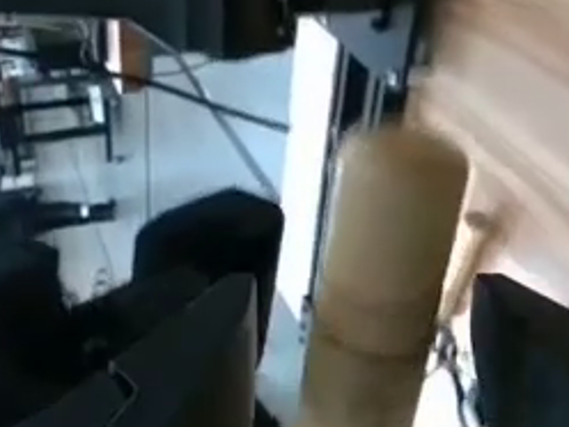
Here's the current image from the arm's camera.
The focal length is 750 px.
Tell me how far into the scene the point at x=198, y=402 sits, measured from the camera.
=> approx. 7.0cm
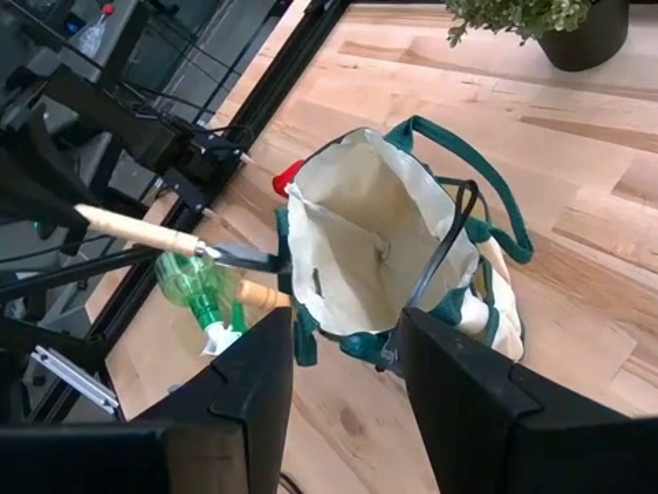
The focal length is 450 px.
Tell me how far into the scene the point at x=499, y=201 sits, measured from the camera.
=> approx. 42.9cm
